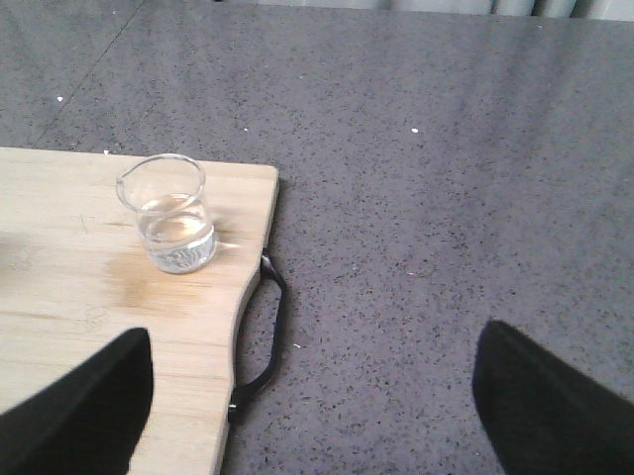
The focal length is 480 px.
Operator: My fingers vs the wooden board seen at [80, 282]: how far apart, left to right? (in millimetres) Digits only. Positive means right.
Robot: -147
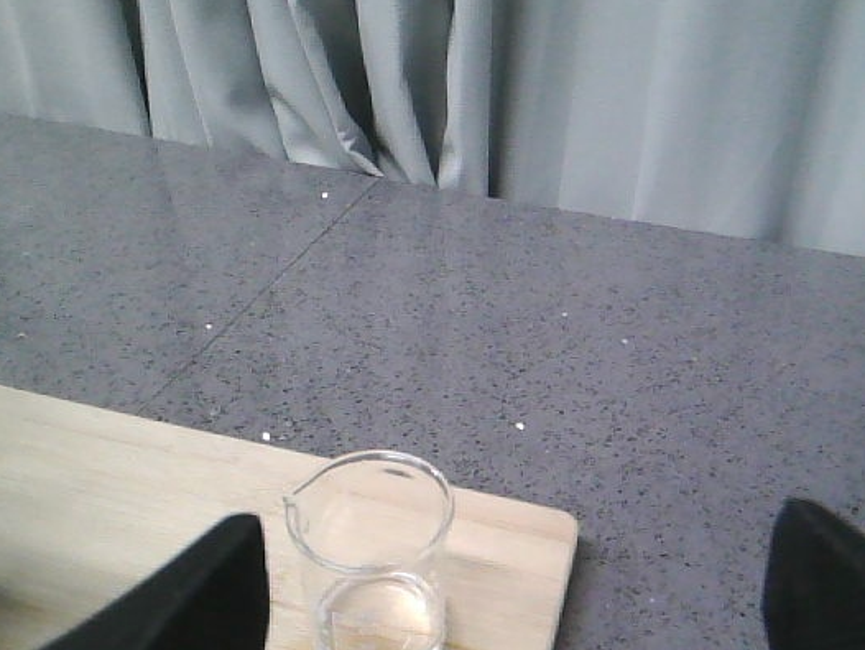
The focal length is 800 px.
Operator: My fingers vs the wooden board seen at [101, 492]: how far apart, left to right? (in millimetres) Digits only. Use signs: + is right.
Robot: -163
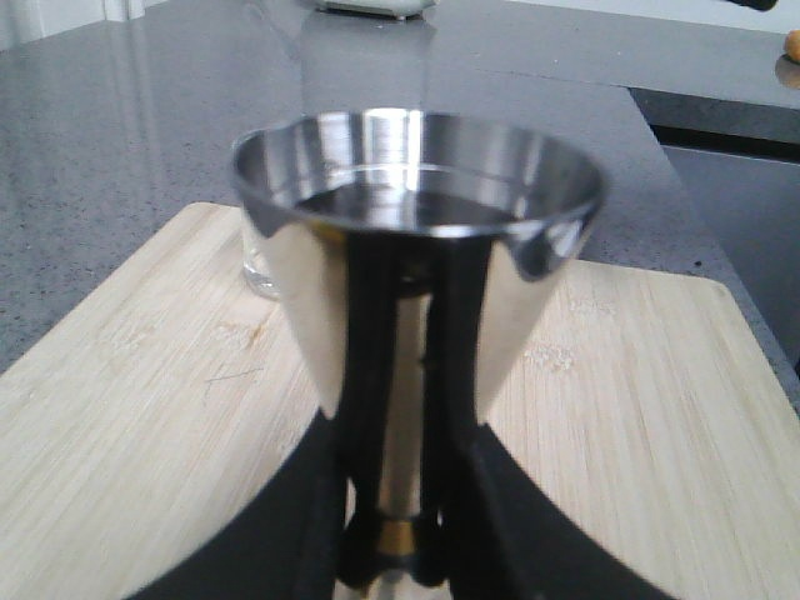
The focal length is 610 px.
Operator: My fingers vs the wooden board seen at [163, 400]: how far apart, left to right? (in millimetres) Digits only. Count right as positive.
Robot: -78
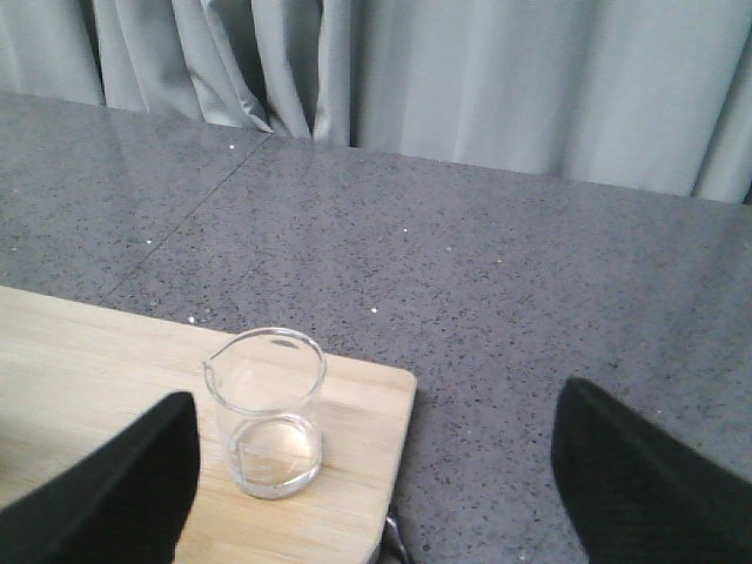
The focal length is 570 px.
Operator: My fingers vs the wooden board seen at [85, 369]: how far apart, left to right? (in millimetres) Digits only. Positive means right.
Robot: -156
